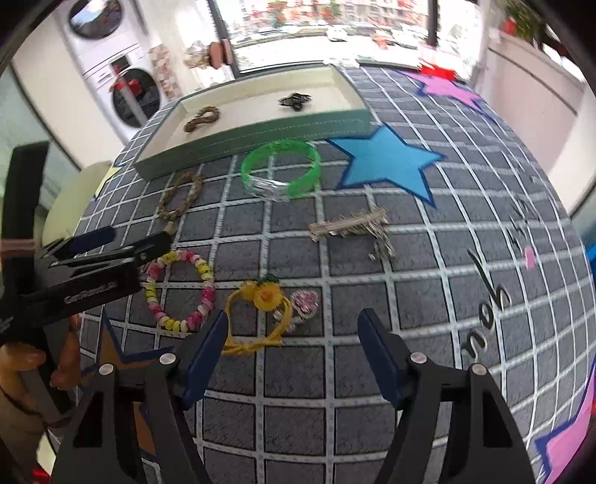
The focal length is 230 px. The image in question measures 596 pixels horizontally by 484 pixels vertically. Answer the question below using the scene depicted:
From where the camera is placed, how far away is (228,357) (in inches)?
5.30

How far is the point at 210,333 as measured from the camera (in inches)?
3.42

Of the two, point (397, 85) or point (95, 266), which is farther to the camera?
point (397, 85)

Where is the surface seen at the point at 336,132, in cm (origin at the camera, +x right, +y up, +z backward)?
(4.8, 12.9, -21.6)

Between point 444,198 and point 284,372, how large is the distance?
188 mm

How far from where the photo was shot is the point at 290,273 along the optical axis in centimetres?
15.7

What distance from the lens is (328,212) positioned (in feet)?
0.579

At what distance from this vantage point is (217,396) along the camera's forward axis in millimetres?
122

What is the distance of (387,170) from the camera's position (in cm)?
19.0

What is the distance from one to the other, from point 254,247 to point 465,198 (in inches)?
7.63

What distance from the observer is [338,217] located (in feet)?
0.566

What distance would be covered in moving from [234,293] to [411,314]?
0.119 m

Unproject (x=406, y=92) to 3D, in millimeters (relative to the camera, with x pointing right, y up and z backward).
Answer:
(191, 270, -274)

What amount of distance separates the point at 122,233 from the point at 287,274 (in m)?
0.206

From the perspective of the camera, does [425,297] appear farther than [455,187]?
No

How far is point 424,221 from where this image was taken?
0.521 feet

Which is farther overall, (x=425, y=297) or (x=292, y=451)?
(x=425, y=297)

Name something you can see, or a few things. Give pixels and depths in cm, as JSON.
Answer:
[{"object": "silver metal hair clip", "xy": [351, 226], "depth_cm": 16.1}, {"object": "yellow flower", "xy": [257, 317], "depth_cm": 14.6}, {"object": "blue felt star", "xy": [388, 163], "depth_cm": 19.4}, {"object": "pink heart-shaped rhinestone charm", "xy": [304, 302], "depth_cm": 14.0}]
